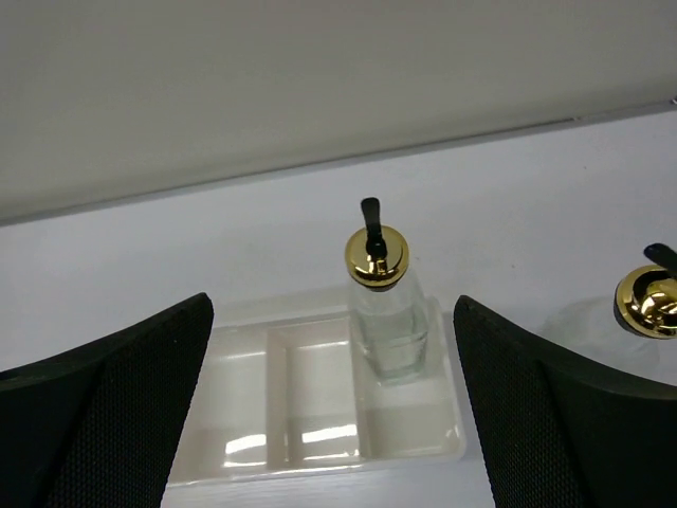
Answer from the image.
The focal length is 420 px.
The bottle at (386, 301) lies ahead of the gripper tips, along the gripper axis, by 61 millimetres.
